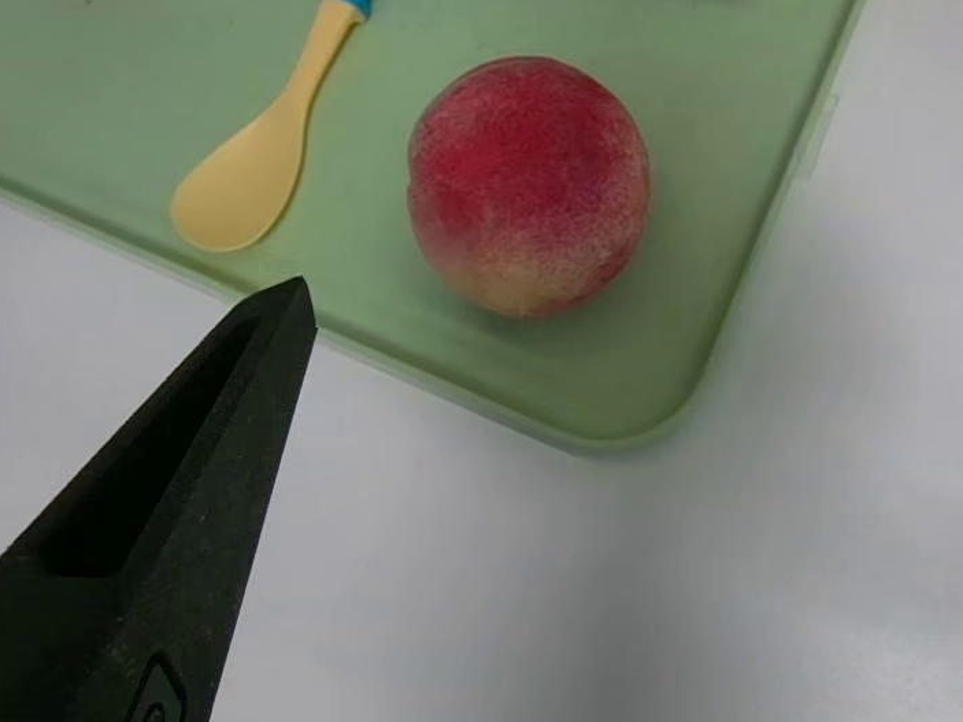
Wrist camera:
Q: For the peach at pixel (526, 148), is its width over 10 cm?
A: nope
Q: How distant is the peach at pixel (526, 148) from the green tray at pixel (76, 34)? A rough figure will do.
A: ~24 cm
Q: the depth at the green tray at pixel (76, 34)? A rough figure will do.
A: Approximately 36 cm.
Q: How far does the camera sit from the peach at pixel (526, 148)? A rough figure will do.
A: Approximately 23 cm.
